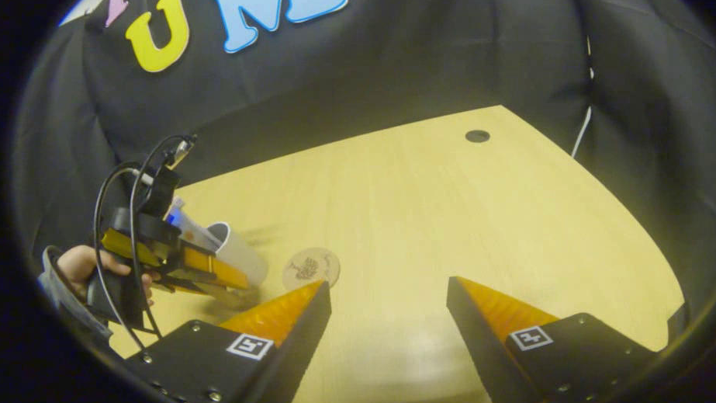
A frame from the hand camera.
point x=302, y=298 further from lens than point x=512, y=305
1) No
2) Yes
2
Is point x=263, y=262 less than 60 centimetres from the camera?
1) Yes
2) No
1
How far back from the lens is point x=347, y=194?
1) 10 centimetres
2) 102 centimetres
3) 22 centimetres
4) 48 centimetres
4
